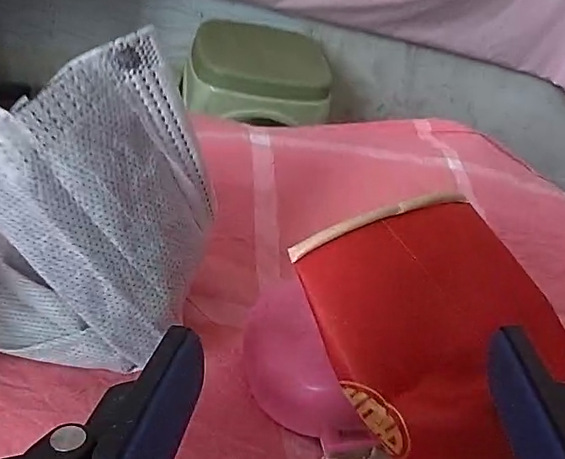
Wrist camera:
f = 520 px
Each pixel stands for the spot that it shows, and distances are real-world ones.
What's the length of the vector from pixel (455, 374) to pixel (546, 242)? I get 16.0 cm.
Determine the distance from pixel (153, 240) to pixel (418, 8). My estimate is 93.3 cm.
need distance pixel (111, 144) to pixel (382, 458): ~11.0 cm
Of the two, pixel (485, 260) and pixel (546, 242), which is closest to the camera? Should be pixel (485, 260).
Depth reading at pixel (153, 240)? Depth: 12.5 cm.
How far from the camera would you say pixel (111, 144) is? I'd estimate 11.0 cm.
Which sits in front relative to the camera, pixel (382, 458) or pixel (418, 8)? Looks like pixel (382, 458).
